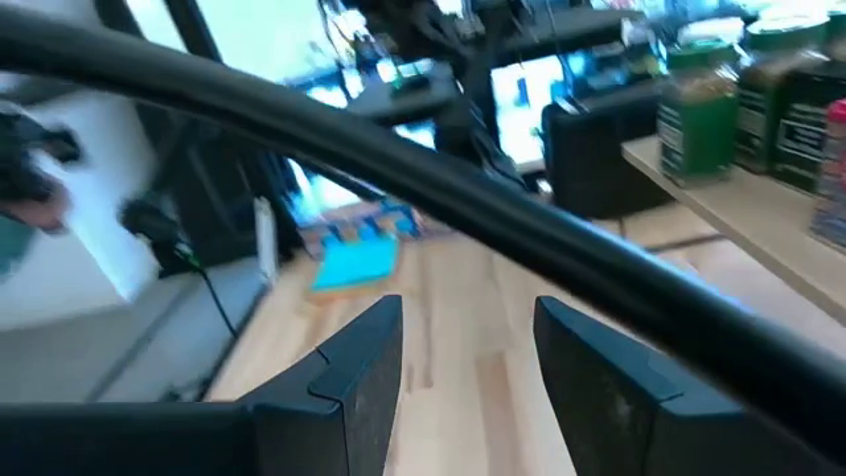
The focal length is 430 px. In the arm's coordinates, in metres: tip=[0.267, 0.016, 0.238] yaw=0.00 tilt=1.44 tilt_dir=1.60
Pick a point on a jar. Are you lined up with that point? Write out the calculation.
Jar: pixel (697, 111)
Spot straight below the gripper: below the image
Error right in the image ≈ 0.184 m
Error up in the image ≈ 0.239 m
Image right, in the arm's axes = (cos(yaw), sin(yaw)) = (cos(0.00), sin(0.00)) = (1.000, 0.000)
Image up, in the arm's axes = (-sin(yaw), cos(yaw)) = (0.000, 1.000)
Move = error right × image right + error up × image up = 0.184 × (1.000, 0.000) + 0.239 × (0.000, 1.000) = (0.184, 0.239) m
New position = tip + move = (0.267, 0.016) + (0.184, 0.239) = (0.451, 0.255) m
Distance to move = √(0.184² + 0.239²) = 0.302 m
Lined up (within 0.02 m)? 0.302 ≥ 0.02, so no
